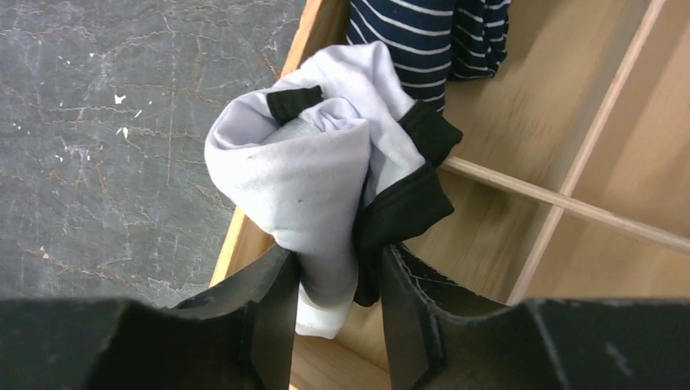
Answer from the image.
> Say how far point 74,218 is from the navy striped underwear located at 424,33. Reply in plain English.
Roughly 0.283 meters.
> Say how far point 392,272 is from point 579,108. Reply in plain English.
Roughly 0.112 meters.
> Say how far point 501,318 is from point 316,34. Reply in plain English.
Roughly 0.133 meters.
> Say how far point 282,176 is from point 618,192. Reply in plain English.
Roughly 0.134 meters.
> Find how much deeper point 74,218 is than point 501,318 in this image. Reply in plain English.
About 0.226 meters further away.
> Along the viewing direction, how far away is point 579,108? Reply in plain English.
The camera is 0.145 meters from point 579,108.
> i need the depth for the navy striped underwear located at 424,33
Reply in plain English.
It's about 0.125 meters away.
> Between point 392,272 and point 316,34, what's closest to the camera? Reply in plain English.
Closer: point 392,272
